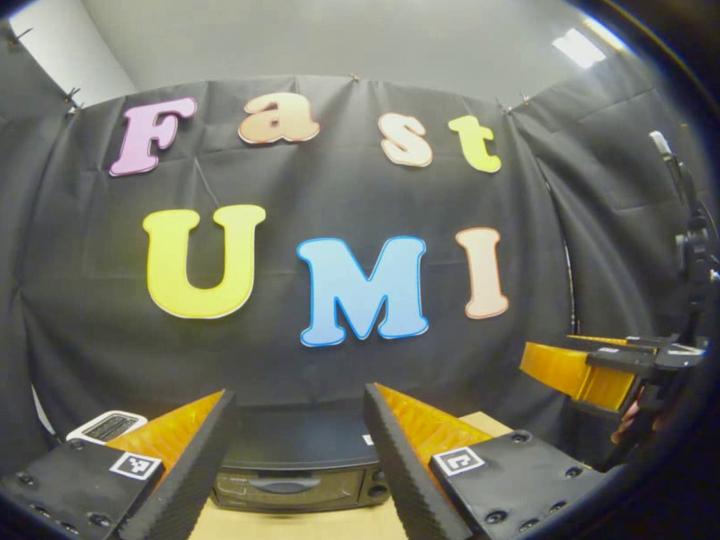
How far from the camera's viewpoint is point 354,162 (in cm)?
77.5

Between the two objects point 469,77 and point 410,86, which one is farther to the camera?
point 469,77

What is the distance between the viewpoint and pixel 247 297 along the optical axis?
67.4 centimetres

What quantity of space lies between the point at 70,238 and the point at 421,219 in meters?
1.072

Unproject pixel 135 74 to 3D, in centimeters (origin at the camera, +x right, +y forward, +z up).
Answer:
(-166.9, 121.4, 186.5)

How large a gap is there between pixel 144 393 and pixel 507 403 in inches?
48.71

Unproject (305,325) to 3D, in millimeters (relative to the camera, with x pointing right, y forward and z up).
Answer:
(-138, 717, -165)

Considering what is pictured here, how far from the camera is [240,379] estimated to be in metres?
0.660

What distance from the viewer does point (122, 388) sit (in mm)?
545

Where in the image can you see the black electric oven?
[298, 473]

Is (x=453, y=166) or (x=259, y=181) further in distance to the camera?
(x=453, y=166)

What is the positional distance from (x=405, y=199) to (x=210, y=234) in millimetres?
565

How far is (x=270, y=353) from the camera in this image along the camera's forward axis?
2.253 feet

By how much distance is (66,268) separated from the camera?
19.50 inches

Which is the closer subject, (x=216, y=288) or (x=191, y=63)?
(x=216, y=288)

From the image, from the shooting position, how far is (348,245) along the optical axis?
0.768 metres

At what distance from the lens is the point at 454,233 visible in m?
0.843

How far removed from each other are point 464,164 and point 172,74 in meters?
2.199
